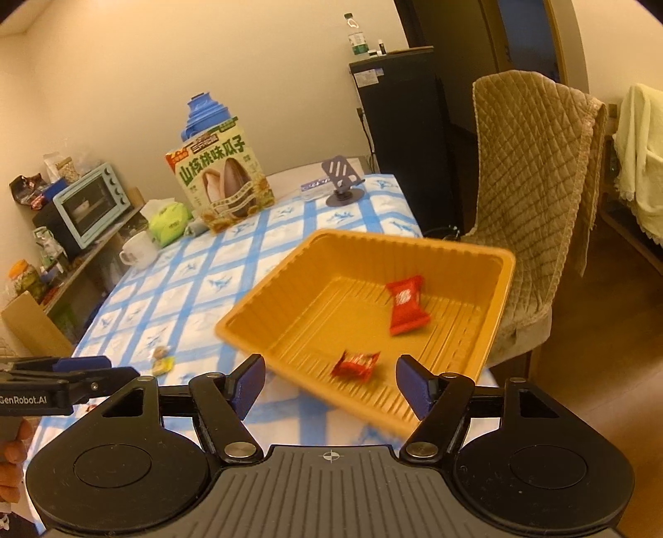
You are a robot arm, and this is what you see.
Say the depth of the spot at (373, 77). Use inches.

33.0 in

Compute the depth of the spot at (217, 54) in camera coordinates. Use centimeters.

98.6 cm

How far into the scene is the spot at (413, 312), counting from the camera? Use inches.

12.7 in

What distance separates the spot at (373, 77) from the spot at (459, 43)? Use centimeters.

221.6 cm

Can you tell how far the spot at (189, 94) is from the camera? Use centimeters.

109.8 cm

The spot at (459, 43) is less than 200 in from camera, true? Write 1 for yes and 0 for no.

1

